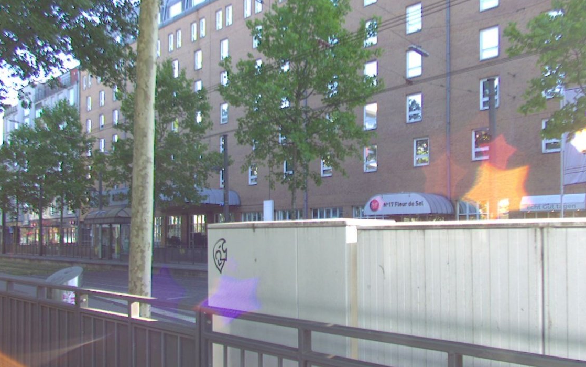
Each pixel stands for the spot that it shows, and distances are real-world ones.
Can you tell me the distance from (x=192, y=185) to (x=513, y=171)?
18.4 m

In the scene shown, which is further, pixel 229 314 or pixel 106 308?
pixel 229 314

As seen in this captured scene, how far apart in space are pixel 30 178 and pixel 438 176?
2945 cm

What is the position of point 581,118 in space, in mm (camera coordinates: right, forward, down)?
(7736, 14093, -1662)

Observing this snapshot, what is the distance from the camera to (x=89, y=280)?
2161cm

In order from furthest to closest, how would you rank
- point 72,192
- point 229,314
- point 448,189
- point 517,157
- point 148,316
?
point 72,192
point 448,189
point 517,157
point 229,314
point 148,316

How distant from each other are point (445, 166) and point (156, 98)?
28749 mm

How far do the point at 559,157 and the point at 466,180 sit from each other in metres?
5.04

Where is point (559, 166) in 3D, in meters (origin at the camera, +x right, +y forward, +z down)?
(13.62, 26.74, -0.84)

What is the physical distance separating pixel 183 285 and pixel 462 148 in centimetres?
1901

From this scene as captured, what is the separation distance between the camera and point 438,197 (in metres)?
30.6

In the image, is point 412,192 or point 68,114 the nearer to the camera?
point 412,192

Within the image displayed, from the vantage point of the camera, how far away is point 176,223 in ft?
167

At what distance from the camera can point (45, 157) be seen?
124 ft

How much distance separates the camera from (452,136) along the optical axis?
3104 centimetres

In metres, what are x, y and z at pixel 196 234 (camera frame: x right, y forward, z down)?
(-9.00, 48.71, 4.68)

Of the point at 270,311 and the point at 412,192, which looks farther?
the point at 412,192

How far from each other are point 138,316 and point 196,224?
39669 mm

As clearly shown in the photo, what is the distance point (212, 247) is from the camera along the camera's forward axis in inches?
121

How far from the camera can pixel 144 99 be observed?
4283mm

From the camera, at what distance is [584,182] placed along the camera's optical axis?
21.4 m

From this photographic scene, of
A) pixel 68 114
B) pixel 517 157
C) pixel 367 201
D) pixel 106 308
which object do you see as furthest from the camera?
pixel 68 114

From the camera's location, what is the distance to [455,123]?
31.0m
